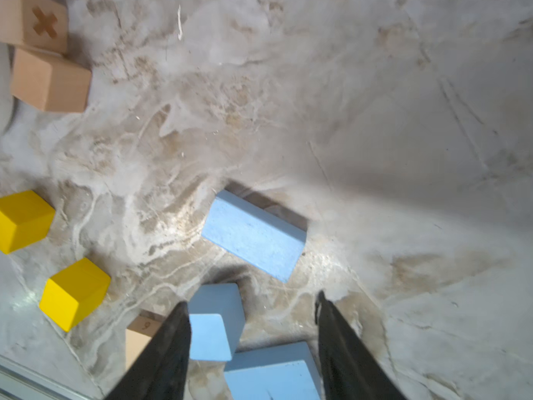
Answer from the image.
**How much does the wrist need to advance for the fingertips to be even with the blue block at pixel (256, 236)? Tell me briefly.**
0.059m from the fingertips.

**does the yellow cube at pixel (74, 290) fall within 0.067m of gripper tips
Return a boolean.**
False

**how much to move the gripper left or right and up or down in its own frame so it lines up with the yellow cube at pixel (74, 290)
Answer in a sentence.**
Shift 0.131m to the left and 0.069m down.

